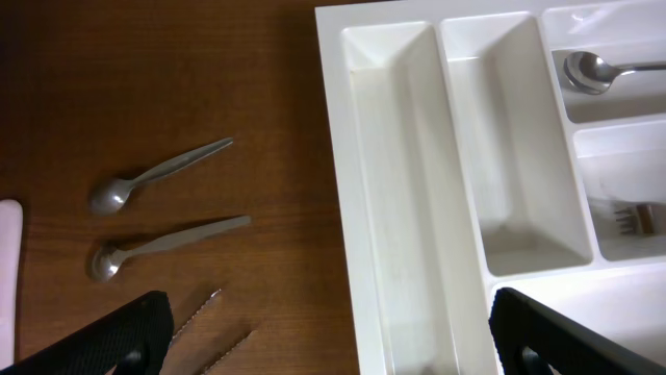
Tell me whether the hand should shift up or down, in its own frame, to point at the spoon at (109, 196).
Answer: down
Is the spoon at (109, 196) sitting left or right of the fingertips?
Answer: left
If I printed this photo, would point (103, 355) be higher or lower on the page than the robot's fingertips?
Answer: lower
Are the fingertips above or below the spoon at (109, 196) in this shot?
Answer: below
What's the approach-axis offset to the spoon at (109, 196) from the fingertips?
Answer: 0.172 m
